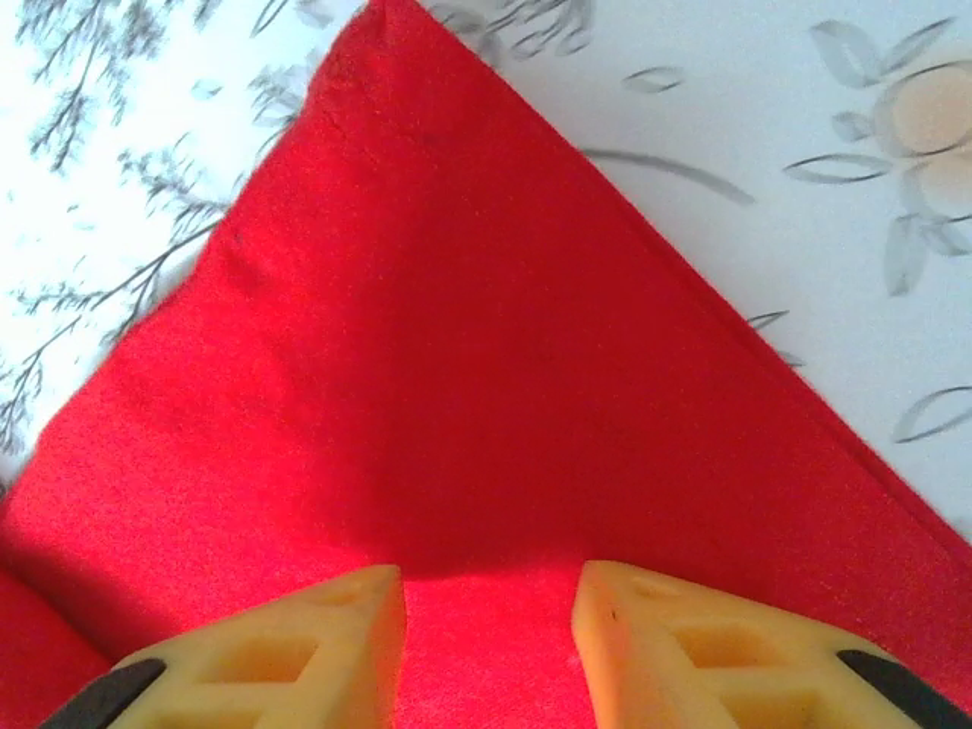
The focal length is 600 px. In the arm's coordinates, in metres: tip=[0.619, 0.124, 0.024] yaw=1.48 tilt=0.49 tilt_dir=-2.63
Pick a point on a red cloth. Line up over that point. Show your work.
Red cloth: at (433, 357)
Where the gripper would land: (504, 580)
Gap right in the image: about -0.009 m
Gap up in the image: about 0.037 m
Image right, in the arm's axes = (cos(yaw), sin(yaw)) = (cos(1.48), sin(1.48)) = (0.091, 0.996)
Image up, in the arm's axes = (-sin(yaw), cos(yaw)) = (-0.996, 0.091)
Move = gap right * image right + gap up * image up = -0.009 * (0.091, 0.996) + 0.037 * (-0.996, 0.091) = (-0.038, -0.006) m
Goal = tip + move = (0.619, 0.124) + (-0.038, -0.006) = (0.581, 0.118) m
Distance to move = sqrt((-0.038)^2 + (-0.006)^2) = 0.038 m
Lined up before the move (within 0.02 m)? 0.038 >= 0.02, so no
